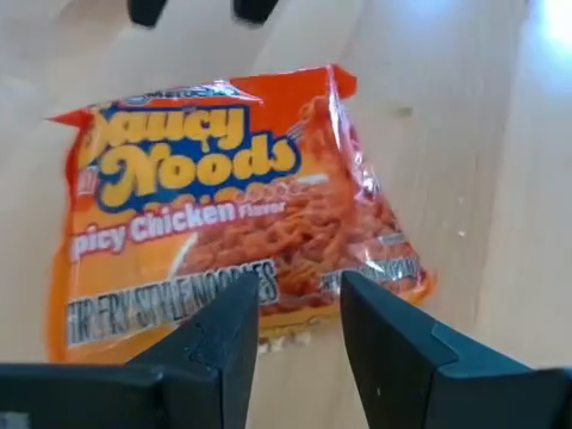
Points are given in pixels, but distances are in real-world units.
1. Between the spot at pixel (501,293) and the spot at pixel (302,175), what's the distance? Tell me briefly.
My estimate is 9.9 centimeters.
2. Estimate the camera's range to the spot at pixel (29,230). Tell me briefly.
It's roughly 17.3 centimeters from the lens.
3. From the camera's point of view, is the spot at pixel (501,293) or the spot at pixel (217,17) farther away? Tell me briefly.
It's the spot at pixel (217,17).
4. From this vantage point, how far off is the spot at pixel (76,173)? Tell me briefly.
I'd estimate 13.9 centimeters.
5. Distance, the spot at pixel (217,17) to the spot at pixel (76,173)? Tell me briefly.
About 16.0 centimeters, straight-line.
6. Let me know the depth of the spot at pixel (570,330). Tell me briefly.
15.9 centimeters from the camera.
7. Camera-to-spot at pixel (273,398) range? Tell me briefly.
It's about 14.3 centimeters away.
